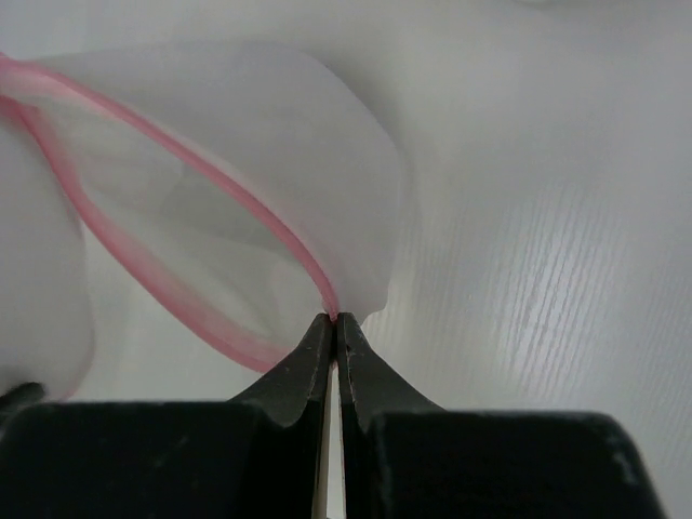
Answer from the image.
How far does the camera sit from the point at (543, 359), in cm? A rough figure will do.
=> 26 centimeters.
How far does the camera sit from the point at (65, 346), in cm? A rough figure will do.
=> 34 centimeters.
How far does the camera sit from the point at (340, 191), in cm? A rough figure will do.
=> 28 centimeters.
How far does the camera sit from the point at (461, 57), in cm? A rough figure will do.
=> 25 centimeters.
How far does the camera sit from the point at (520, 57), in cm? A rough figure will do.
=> 24 centimeters.
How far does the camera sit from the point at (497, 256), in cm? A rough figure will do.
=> 26 centimeters.
